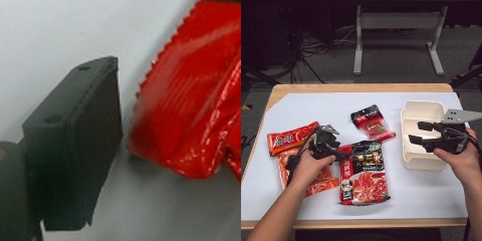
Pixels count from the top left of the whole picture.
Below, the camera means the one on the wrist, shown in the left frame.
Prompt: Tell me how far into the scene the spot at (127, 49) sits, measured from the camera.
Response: Estimated at 11.9 cm.

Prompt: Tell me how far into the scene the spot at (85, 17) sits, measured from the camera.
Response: Estimated at 12.3 cm.

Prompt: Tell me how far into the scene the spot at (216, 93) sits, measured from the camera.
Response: Estimated at 8.1 cm.

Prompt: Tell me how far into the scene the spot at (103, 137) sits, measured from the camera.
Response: Estimated at 8.3 cm.

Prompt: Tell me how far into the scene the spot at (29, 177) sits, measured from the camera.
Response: Estimated at 6.8 cm.

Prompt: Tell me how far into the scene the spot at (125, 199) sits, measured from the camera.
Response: Estimated at 10.6 cm.

